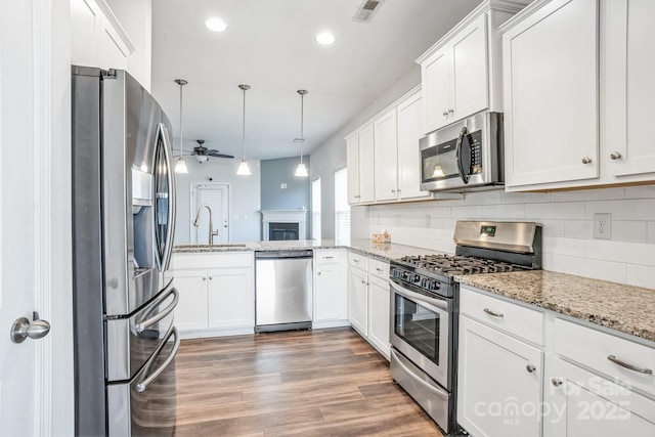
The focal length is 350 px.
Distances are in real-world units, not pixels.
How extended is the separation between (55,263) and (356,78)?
3.35m

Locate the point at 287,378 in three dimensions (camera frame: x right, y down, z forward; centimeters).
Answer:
(-30, 120, 261)

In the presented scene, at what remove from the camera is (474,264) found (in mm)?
2174

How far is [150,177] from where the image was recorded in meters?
1.47

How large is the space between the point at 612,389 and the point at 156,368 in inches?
68.3

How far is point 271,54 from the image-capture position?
3.22 m

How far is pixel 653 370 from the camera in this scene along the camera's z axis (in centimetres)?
99

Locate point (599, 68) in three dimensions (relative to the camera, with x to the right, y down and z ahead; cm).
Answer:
(112, -62, 143)

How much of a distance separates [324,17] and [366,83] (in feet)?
4.57

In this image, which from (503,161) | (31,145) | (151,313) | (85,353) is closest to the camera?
(31,145)

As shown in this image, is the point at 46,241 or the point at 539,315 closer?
the point at 46,241

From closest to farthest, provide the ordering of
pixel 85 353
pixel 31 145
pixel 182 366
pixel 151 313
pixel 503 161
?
1. pixel 31 145
2. pixel 85 353
3. pixel 151 313
4. pixel 503 161
5. pixel 182 366

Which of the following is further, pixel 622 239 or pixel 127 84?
pixel 622 239

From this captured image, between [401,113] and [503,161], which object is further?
[401,113]

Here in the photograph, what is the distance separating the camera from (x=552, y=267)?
1.97 m

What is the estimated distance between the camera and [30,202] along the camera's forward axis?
1006mm

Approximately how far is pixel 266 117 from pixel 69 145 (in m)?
4.24

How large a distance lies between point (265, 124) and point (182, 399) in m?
4.32

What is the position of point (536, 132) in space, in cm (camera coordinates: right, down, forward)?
(104, -43, 173)

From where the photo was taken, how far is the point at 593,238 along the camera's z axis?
1757 millimetres

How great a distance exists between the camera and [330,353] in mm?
3062

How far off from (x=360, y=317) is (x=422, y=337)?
1.25 metres

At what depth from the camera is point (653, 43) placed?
4.09 ft
